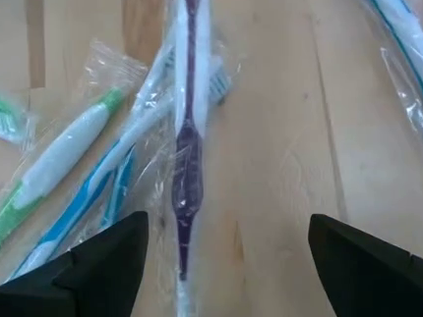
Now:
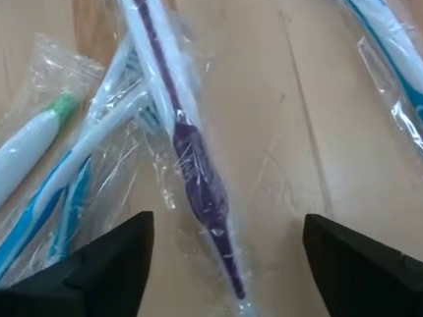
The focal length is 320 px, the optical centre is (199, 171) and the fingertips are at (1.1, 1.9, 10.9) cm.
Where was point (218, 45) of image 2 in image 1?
[249, 49]
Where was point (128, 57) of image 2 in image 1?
[169, 57]
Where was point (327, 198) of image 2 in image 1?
[340, 193]
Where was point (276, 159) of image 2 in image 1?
[296, 154]
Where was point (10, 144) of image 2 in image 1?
[67, 132]
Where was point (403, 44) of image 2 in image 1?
out of view
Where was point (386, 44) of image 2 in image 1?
[408, 51]
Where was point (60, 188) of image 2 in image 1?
[110, 171]
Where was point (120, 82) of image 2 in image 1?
[161, 80]
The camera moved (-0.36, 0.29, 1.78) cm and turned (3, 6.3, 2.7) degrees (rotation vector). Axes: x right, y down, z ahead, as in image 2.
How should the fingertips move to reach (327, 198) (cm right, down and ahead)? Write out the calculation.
Match in image 1: (340, 193)
Lens distortion: small
Corrected for the turn = (340, 193) rotated by (-3, -6.3, -2.7) degrees = (301, 203)
Parallax in x = 301 - 327 = -26 px
Pixels from centre = 301 - 199 = 102 px
Depth = (focal length * move right - pixels from centre * move ahead) / parallax = (320 * (-0.36) - 102 * 1.78) / (-26) = (-115.2 - 181.56) / (-26) = -296.76 / (-26) = 11.4 cm
Right of the camera = (x - centre x) * depth / focal length = (327 - 199) * 11.4 / 320 = 4.6 cm
Down from the camera = (y - centre y) * depth / focal length = (198 - 171) * 11.4 / 320 = 1.0 cm
Offset = (right, down, depth) - fingertips = (4.6, 1.0, 11.4) - (1.1, 1.9, 10.9) = (3.5, -0.9, 0.5) cm
Would closing now pinch that exact spot? maybe
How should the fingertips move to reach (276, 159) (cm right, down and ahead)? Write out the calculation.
Match in image 1: (296, 154)
Lens distortion: small
Corrected for the turn = (296, 154) rotated by (-3, -6.3, -2.7) degrees = (258, 167)
Parallax in x = 258 - 276 = -18 px
Pixels from centre = 258 - 199 = 59 px
Depth = (focal length * move right - pixels from centre * move ahead) / parallax = (320 * (-0.36) - 59 * 1.78) / (-18) = (-115.2 - 105.02) / (-18) = -220.22 / (-18) = 12.2 cm
Right of the camera = (x - centre x) * depth / focal length = (276 - 199) * 12.2 / 320 = 2.9 cm
Down from the camera = (y - centre y) * depth / focal length = (159 - 171) * 12.2 / 320 = -0.5 cm
Offset = (right, down, depth) - fingertips = (2.9, -0.5, 12.2) - (1.1, 1.9, 10.9) = (1.8, -2.4, 1.3) cm
Would closing now pinch that exact spot? no
